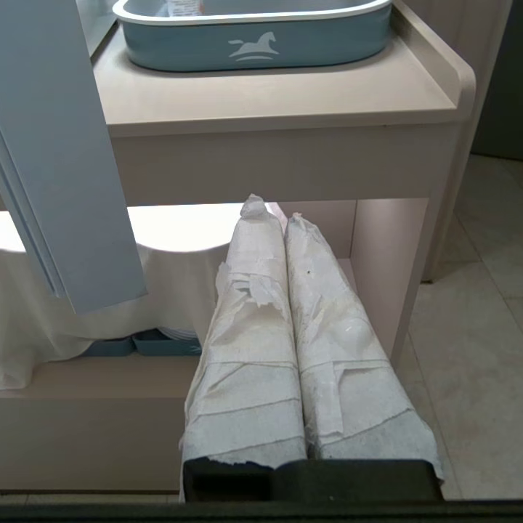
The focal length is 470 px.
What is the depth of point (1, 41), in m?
0.160
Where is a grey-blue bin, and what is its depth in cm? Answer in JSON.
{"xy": [250, 33], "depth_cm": 52.7}
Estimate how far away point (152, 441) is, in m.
0.891
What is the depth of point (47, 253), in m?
0.220
